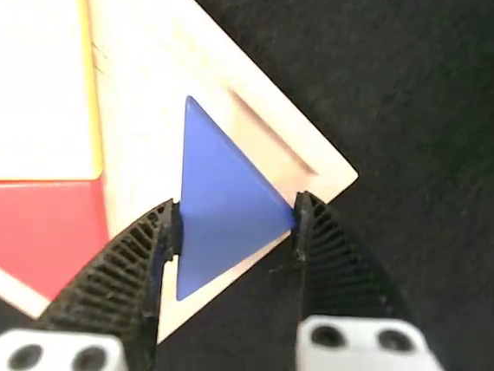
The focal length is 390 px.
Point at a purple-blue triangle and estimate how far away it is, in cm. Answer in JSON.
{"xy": [233, 212], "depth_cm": 12.4}
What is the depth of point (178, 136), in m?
0.132
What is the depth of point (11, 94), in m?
0.117
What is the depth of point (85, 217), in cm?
13.5
